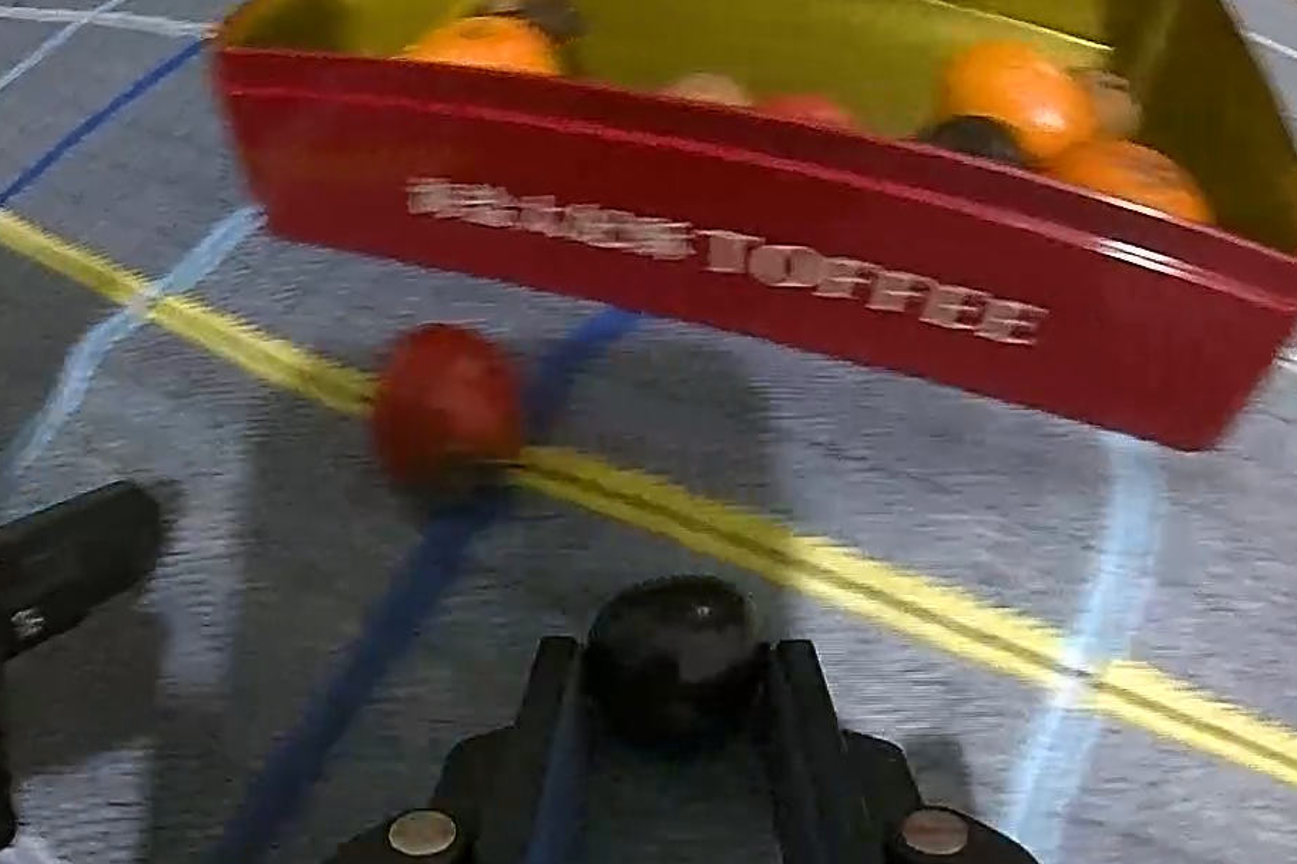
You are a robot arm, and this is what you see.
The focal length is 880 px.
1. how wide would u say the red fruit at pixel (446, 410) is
0.025 m
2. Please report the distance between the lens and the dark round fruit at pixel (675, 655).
0.109 m
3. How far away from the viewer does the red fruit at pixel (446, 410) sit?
0.134 m
